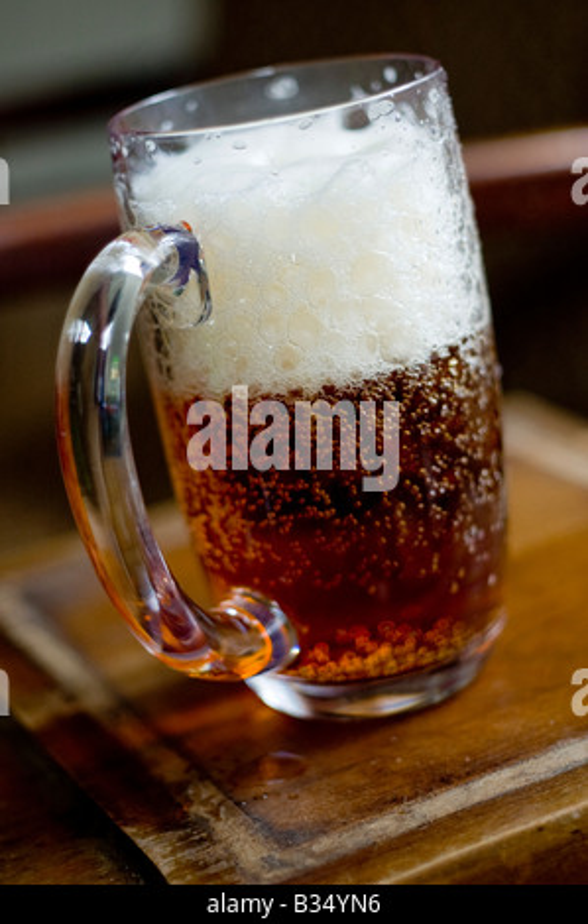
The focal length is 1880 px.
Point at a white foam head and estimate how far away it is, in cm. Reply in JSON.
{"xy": [319, 250], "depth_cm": 41.9}
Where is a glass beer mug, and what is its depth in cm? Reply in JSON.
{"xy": [299, 386], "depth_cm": 42.5}
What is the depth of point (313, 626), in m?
0.45
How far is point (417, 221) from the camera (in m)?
0.43
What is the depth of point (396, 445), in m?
0.43
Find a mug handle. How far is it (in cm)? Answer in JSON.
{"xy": [117, 474], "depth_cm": 40.8}
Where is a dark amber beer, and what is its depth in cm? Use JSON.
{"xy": [358, 537], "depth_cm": 43.6}
